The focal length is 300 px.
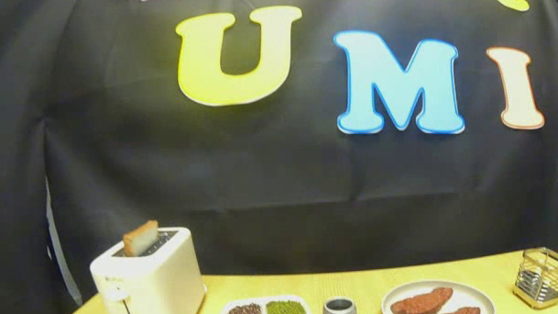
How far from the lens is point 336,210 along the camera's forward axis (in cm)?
67.8

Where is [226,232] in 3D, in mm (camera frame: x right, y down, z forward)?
(-128, 199, 685)

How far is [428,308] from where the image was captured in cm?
37.6

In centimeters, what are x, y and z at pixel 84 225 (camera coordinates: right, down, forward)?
(-55.8, 18.0, 70.0)

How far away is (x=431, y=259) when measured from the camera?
66.4 centimetres

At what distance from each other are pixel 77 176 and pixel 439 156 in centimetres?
96.4

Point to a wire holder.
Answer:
(541, 278)

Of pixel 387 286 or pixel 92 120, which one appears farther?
pixel 92 120

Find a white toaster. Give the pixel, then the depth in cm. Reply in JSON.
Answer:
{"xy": [147, 294], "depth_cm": 34.2}

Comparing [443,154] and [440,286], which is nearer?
[440,286]

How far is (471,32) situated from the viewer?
2.250 feet

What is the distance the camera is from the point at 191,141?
69.4 cm

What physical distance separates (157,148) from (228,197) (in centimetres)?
22.8

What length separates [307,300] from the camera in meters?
0.492

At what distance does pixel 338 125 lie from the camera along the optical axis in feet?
2.261

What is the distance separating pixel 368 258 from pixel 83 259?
2.665 ft

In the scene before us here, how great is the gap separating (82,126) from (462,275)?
103.7 cm

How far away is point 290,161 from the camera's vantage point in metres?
0.687
